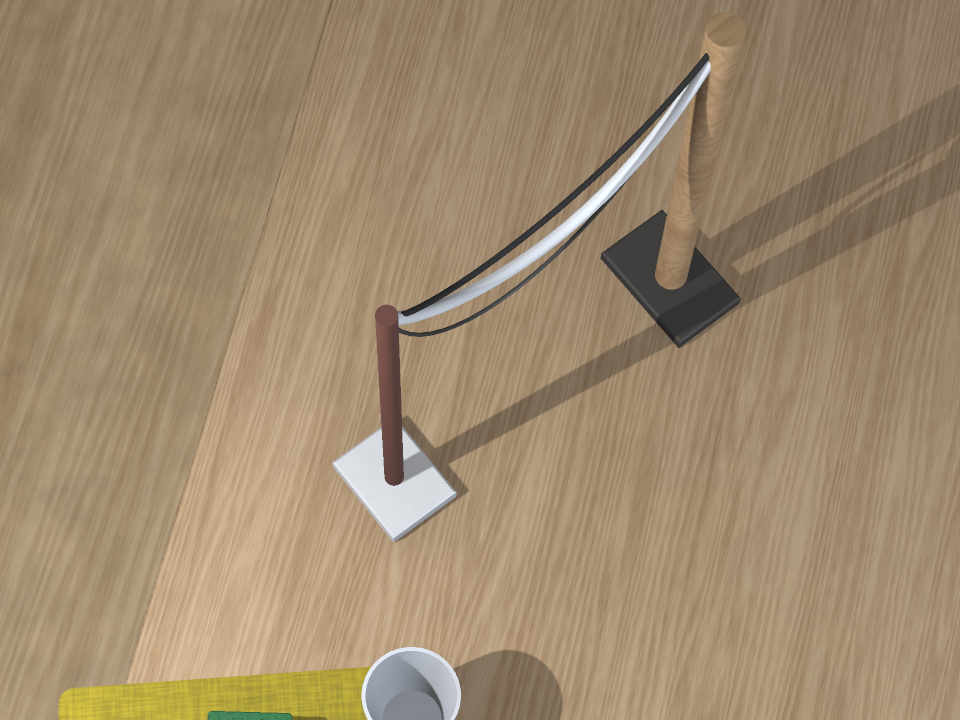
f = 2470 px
> Identify whichever of the point at column 765, row 70 and the point at column 367, row 697 lies farther from the camera.
That would be the point at column 765, row 70.
> What is the true 3D distance from the point at column 699, row 331 to the point at column 359, row 340? In centimetres, please.
About 29 centimetres, straight-line.
> Tell me if the point at column 699, row 331 is nearer to the camera than 400 centimetres. Yes or no?
Yes
